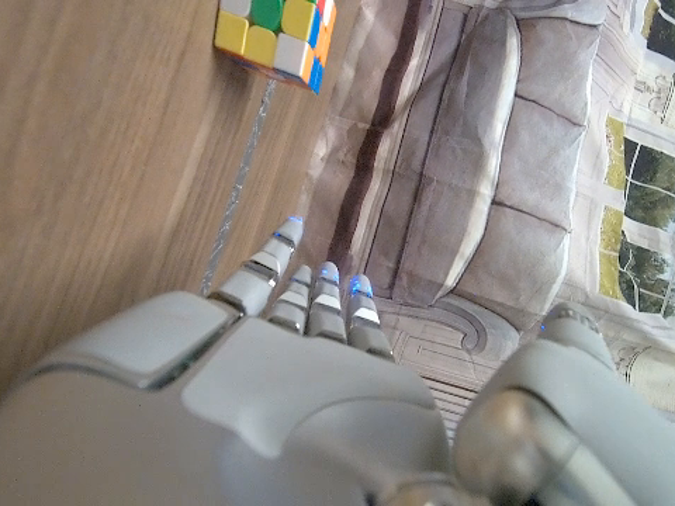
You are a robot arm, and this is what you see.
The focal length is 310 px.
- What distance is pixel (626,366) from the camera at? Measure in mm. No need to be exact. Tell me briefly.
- About 532 millimeters from the camera.
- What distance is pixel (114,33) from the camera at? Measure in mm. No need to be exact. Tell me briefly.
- About 134 millimeters from the camera.
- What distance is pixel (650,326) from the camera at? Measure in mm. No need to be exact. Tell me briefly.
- About 501 millimeters from the camera.
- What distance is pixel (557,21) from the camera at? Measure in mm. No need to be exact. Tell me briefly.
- About 546 millimeters from the camera.
